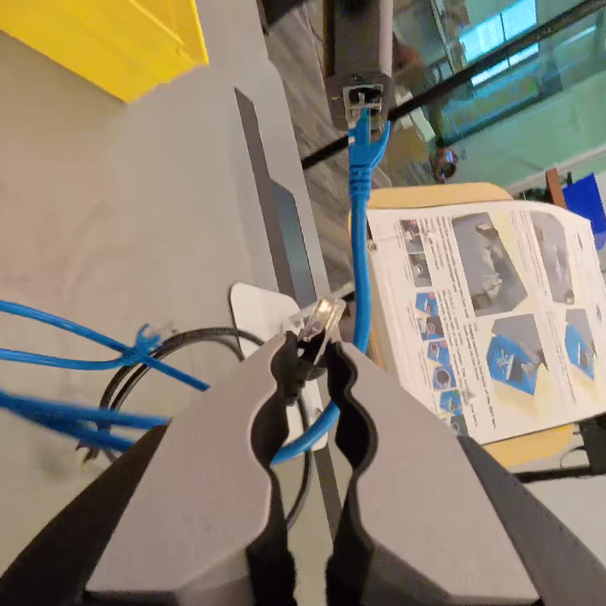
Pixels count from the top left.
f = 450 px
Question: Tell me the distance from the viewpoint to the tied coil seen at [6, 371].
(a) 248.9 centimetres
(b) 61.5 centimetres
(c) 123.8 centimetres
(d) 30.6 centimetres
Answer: d

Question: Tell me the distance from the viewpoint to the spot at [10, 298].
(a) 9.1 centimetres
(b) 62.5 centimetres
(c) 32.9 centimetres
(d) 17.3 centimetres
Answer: c

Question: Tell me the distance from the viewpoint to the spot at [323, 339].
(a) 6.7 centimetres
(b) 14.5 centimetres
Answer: b

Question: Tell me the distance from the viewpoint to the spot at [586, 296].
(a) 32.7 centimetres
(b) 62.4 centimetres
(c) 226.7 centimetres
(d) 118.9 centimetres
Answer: b

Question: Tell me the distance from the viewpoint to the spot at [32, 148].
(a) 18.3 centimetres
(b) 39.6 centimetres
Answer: b

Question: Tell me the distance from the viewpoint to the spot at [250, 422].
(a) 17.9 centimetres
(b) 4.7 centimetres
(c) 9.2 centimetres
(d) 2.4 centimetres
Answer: c

